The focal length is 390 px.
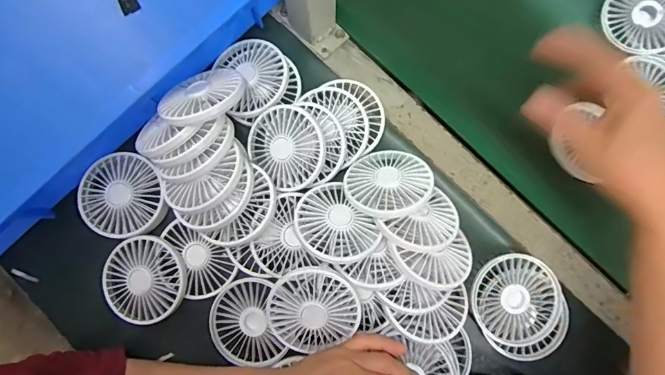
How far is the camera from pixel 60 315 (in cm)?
42.0

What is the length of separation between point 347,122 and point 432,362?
254 millimetres

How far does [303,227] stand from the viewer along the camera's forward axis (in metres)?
0.377

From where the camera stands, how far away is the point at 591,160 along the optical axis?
294 mm

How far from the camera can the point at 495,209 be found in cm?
41.5

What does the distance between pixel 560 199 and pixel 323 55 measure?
29.4cm

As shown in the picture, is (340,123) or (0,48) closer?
(340,123)

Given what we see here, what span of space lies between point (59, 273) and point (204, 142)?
225 mm

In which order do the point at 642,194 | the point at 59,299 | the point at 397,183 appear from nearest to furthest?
the point at 642,194
the point at 397,183
the point at 59,299

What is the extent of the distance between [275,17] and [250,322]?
1.098ft

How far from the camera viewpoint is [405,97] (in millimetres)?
432

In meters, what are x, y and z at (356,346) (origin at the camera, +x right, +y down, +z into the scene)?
(0.022, 0.148, 0.363)

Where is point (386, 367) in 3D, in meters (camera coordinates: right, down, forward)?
(0.048, 0.160, 0.347)

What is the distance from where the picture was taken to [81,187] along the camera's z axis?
40.9 cm

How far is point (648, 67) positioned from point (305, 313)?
1.524 ft

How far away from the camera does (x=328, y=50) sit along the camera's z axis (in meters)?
0.437

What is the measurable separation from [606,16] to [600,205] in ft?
0.740

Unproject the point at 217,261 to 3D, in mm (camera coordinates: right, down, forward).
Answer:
(-121, 78, 411)

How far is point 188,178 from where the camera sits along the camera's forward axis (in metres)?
0.379

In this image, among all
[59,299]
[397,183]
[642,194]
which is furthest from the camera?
[59,299]

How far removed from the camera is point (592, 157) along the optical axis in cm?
29.3

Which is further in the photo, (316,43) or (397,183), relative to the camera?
(316,43)

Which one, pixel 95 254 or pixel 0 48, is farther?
pixel 0 48
